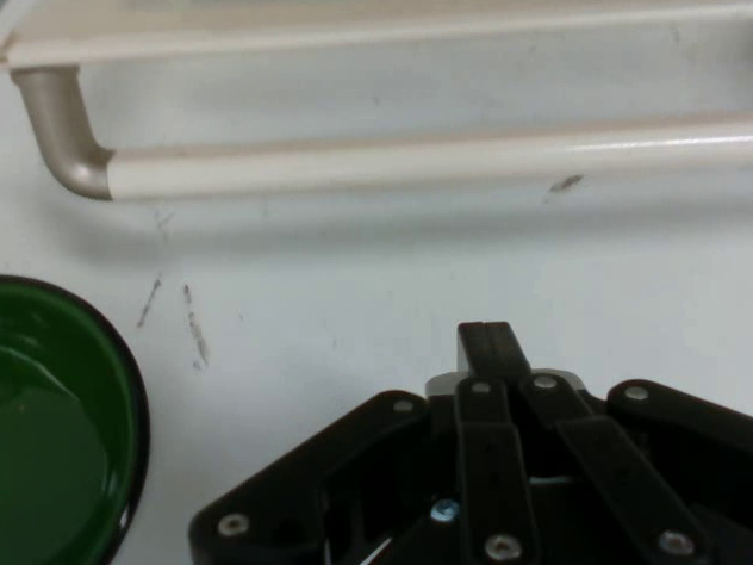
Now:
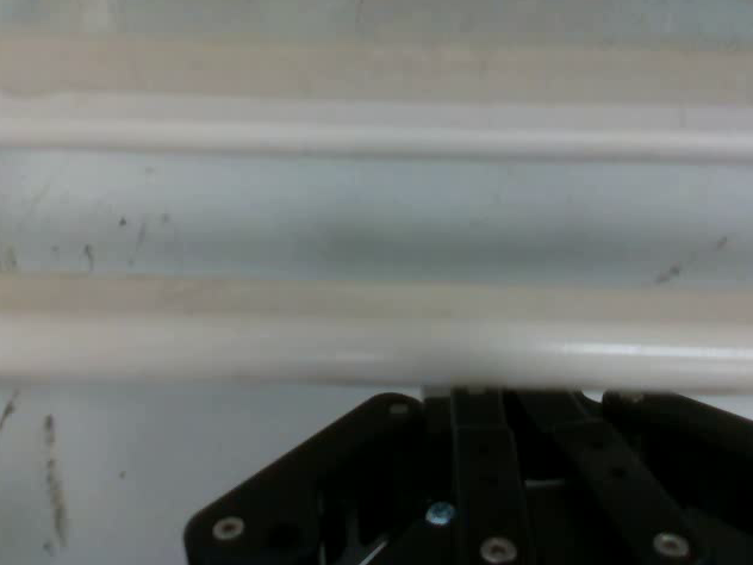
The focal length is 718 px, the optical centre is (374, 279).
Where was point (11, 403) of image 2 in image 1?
[158, 280]
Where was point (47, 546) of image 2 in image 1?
[195, 364]
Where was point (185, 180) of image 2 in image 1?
[258, 126]
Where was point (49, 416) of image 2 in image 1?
[186, 285]
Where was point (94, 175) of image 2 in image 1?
[193, 128]
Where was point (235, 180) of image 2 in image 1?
[293, 123]
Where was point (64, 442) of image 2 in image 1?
[198, 301]
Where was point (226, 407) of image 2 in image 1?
[305, 271]
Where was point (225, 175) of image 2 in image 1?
[286, 120]
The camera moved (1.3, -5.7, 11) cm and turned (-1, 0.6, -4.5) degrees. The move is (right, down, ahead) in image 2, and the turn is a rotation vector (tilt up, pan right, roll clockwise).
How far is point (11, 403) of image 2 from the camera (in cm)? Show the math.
Same point in image 1: (158, 280)
Lens distortion: small
With the camera's turn undone = (158, 280) rotated by (1, -0.6, 4.5) degrees = (151, 250)
Parallax in y = 250 - 403 = -153 px
Pixels from centre = 250 - 279 = -29 px
Depth = (focal length · move down - pixels from centre · move ahead) / parallax = (718 · (-5.7) - (-29) · 11) / (-153) = (-4092.6 - (-319)) / (-153) = -3773.6 / (-153) = 24.7 cm
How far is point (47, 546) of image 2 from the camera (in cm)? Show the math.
Same point in image 1: (195, 364)
Lens distortion: small
With the camera's turn undone = (195, 364) rotated by (1, -0.6, 4.5) degrees = (182, 337)
Parallax in y = 337 - 546 = -209 px
Pixels from centre = 337 - 279 = 58 px
Depth = (focal length · move down - pixels from centre · move ahead) / parallax = (718 · (-5.7) - 58 · 11) / (-209) = (-4092.6 - 638) / (-209) = -4730.6 / (-209) = 22.6 cm
